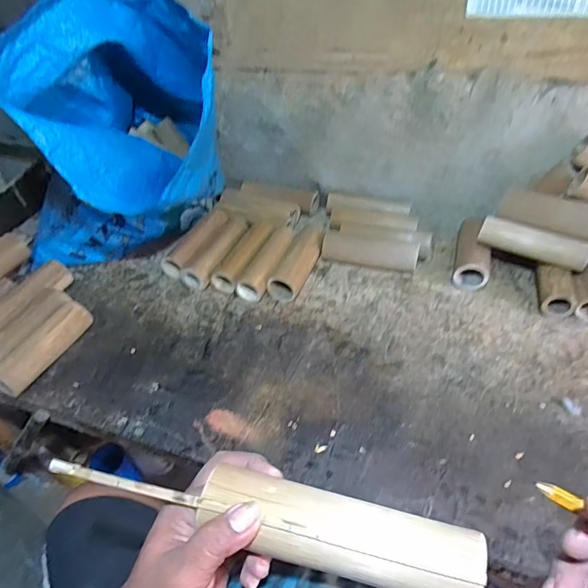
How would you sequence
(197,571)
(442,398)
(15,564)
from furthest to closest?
1. (15,564)
2. (442,398)
3. (197,571)

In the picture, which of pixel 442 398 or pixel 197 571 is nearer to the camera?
pixel 197 571

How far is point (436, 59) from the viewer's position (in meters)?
0.909

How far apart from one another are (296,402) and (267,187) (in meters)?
0.599

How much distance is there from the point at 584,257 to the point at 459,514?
0.492 m

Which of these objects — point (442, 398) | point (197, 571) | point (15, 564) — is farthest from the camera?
point (15, 564)

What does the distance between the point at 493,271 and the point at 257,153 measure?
0.582m

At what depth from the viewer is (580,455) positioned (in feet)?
1.889

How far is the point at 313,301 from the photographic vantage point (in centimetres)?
83.3

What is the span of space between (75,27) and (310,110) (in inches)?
17.90

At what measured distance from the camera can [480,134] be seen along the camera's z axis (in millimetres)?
896

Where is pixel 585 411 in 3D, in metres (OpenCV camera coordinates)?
(0.416, 0.170, 0.628)

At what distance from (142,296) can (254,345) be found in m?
0.272

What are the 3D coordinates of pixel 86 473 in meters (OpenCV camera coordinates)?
(-0.142, 0.123, 0.291)

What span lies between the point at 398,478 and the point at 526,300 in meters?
0.439

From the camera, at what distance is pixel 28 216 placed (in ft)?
3.605

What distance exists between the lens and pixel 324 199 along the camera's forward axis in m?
1.048

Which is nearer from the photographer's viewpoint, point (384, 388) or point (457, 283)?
point (384, 388)

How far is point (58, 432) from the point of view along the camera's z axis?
1061 mm

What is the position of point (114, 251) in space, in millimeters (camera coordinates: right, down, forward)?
(-377, -84, 951)

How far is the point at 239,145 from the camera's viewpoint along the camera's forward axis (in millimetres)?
1087

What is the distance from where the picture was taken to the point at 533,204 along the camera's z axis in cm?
82.3

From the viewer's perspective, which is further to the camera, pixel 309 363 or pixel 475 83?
pixel 475 83
